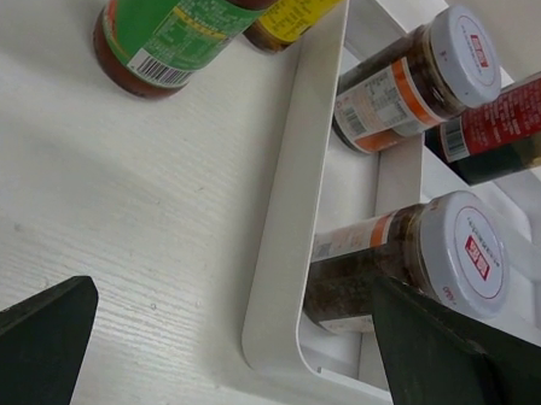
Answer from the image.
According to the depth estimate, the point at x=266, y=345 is 22 centimeters from the camera.
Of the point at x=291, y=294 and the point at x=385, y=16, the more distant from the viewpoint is the point at x=385, y=16.
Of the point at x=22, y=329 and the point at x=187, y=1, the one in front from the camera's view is the point at x=22, y=329.
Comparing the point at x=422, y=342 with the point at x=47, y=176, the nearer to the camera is the point at x=422, y=342.
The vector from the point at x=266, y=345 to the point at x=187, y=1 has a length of 15 centimeters.
